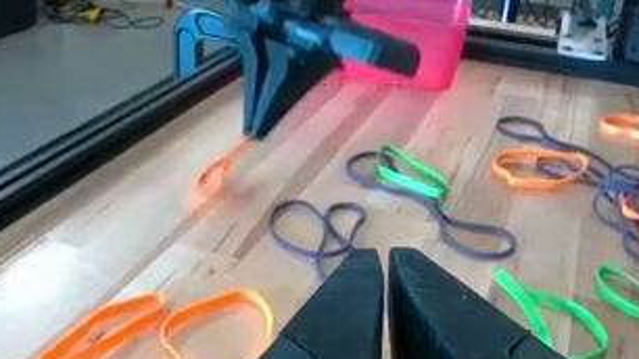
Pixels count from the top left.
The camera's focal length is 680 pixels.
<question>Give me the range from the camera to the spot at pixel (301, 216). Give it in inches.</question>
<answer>16.8</answer>
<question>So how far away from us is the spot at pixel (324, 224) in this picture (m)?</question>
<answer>0.419</answer>
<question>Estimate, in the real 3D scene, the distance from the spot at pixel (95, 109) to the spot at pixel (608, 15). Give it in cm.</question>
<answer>231.8</answer>
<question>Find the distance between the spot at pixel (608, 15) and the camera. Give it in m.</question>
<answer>0.812</answer>
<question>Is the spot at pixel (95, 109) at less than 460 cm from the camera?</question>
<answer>Yes</answer>
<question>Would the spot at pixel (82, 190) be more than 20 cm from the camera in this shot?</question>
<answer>Yes</answer>
